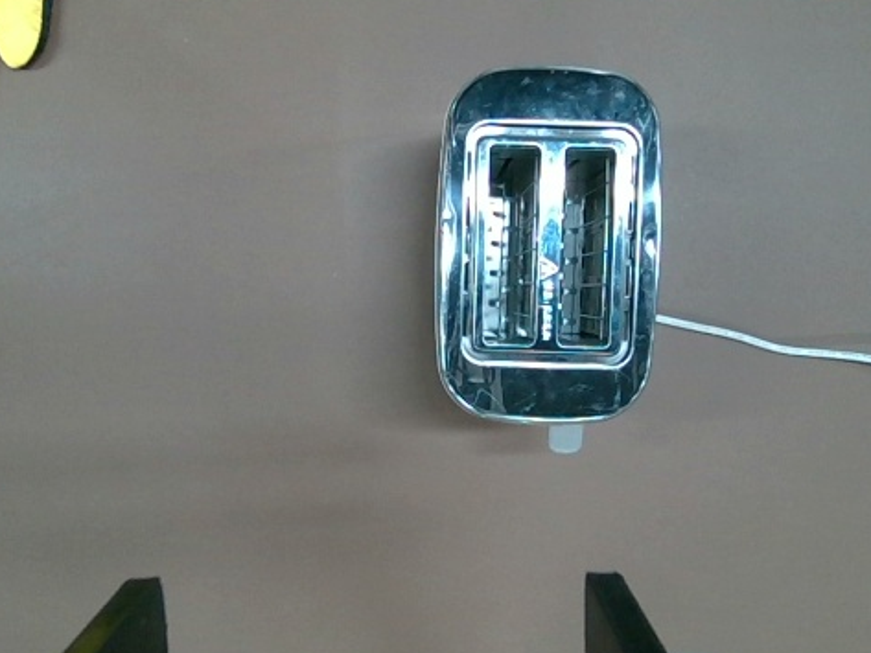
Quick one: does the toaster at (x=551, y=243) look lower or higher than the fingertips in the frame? The toaster at (x=551, y=243) is higher in the frame.
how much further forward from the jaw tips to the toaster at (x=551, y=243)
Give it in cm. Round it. Close to 35 cm.
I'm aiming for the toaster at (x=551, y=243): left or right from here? right
